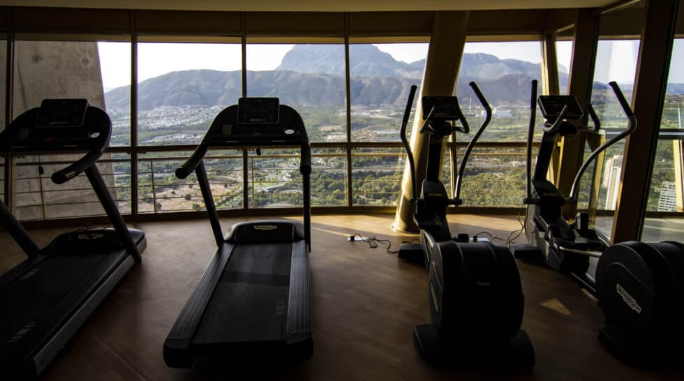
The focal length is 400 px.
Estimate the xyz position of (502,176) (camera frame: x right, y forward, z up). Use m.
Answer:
(2.16, 5.44, 0.18)

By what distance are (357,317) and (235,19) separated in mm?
4110

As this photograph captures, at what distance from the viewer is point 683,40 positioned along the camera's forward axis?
3.07 meters

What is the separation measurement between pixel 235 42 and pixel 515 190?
165 inches

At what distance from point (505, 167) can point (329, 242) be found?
2.72 meters

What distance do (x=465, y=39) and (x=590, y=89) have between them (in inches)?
58.0

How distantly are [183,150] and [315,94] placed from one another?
1901 millimetres

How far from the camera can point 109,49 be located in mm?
5090

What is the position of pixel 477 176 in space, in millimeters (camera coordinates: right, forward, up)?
(1835, 5453, 184)

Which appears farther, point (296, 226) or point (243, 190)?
point (243, 190)

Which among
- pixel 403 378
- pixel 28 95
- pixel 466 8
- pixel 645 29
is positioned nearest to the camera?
pixel 403 378

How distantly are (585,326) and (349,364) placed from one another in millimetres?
1615

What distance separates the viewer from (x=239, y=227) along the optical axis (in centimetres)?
384

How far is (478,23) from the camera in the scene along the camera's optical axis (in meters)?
5.09

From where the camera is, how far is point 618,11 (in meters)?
3.94

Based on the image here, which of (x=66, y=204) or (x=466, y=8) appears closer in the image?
(x=466, y=8)

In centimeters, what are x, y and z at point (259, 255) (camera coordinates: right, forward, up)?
(-69, 337, -55)

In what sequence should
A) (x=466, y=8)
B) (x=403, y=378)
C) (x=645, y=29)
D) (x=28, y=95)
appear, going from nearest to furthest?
1. (x=403, y=378)
2. (x=645, y=29)
3. (x=466, y=8)
4. (x=28, y=95)

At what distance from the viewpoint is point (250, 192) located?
17.9 feet

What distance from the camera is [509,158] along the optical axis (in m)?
5.42

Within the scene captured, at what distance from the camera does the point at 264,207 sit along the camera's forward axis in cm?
545

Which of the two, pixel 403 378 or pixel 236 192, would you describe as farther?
pixel 236 192

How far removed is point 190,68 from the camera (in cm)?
532
